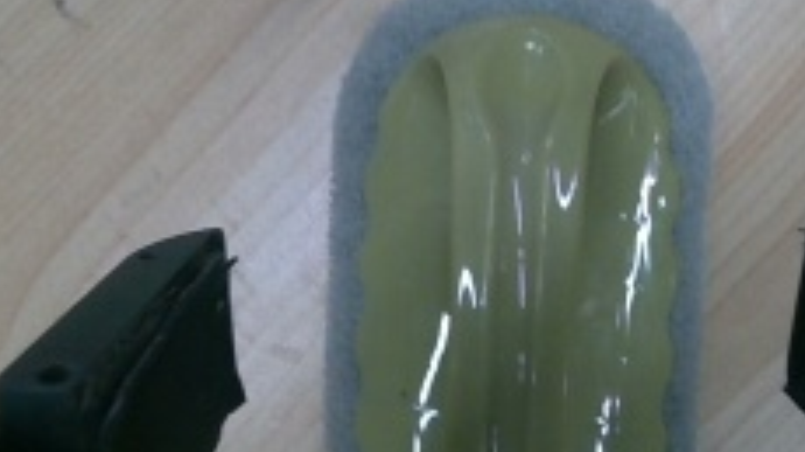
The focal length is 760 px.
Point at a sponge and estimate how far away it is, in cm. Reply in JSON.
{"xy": [512, 450], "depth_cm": 14.2}
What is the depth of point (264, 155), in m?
0.185
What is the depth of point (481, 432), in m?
0.143
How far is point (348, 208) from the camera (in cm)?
18.3
